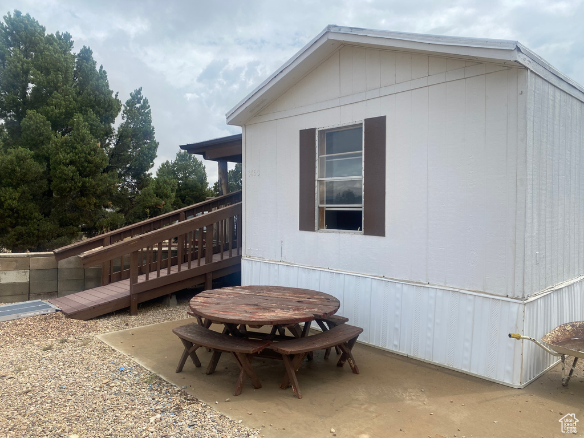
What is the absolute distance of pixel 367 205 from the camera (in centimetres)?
456

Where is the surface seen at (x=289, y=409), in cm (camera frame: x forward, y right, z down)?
(312, -2, 148)

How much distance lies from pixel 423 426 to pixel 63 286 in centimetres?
651

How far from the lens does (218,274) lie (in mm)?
6812

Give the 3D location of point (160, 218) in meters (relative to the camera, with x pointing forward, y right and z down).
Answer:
(7.75, -2.54, -0.01)

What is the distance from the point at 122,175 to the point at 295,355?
33.7 ft

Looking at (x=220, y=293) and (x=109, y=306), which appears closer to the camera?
(x=220, y=293)

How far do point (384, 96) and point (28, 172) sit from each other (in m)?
8.24

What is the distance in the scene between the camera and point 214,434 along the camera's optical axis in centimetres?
271

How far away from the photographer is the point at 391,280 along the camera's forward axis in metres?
4.37

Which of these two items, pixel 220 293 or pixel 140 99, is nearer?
pixel 220 293

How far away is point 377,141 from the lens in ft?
14.7

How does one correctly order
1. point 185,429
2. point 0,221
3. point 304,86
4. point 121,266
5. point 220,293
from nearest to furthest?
1. point 185,429
2. point 220,293
3. point 304,86
4. point 121,266
5. point 0,221

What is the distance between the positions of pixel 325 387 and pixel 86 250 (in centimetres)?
493

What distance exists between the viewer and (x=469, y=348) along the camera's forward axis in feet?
12.5

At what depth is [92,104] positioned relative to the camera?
1091cm

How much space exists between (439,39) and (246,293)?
312 centimetres

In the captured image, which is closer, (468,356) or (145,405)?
(145,405)

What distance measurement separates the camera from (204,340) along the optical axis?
3.51 m

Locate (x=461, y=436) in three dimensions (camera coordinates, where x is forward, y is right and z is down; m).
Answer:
(2.76, 1.16, 1.49)

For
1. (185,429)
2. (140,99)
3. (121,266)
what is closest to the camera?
(185,429)

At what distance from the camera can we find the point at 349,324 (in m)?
4.75

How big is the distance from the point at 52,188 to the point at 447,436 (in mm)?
9764
